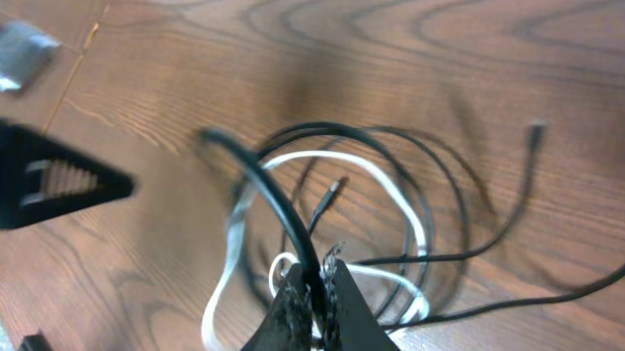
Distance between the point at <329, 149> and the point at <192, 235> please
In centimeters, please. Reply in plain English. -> Estimated: 23.0 centimetres.
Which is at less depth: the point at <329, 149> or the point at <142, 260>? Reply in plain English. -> The closer one is the point at <329, 149>.
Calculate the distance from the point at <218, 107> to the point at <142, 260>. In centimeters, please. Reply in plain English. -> Looks like 25.9 centimetres.
